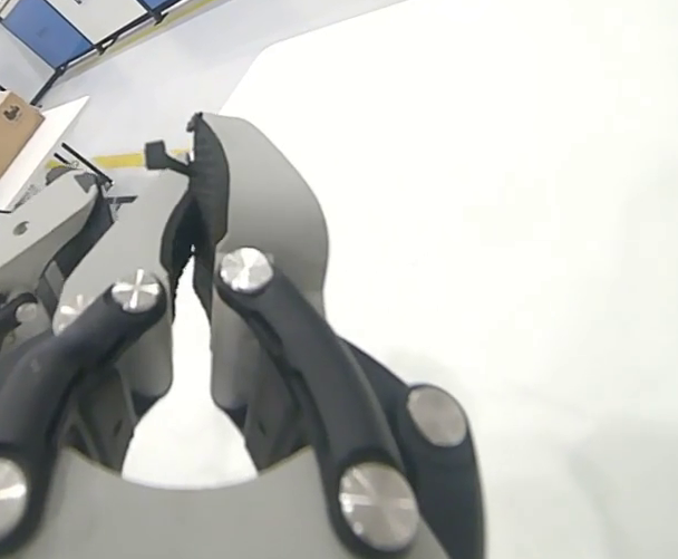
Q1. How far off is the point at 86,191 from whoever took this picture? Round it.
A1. The camera is 0.15 meters from the point at 86,191.

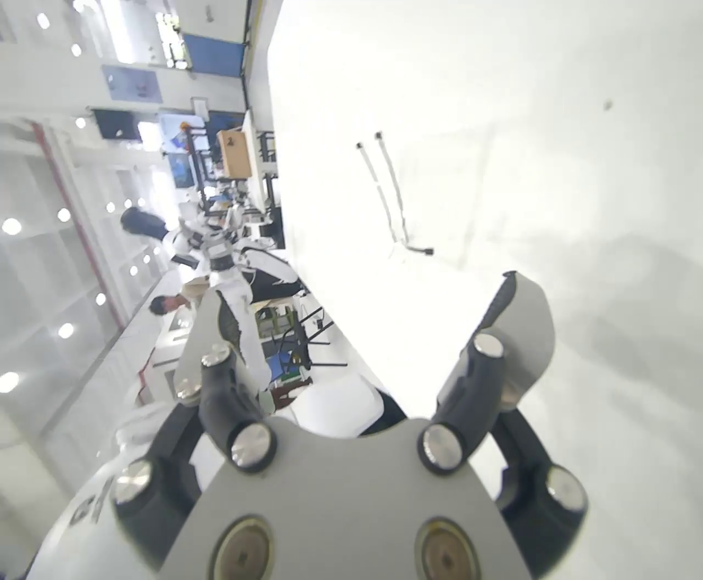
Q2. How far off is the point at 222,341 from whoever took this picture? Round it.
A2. The camera is 0.09 meters from the point at 222,341.

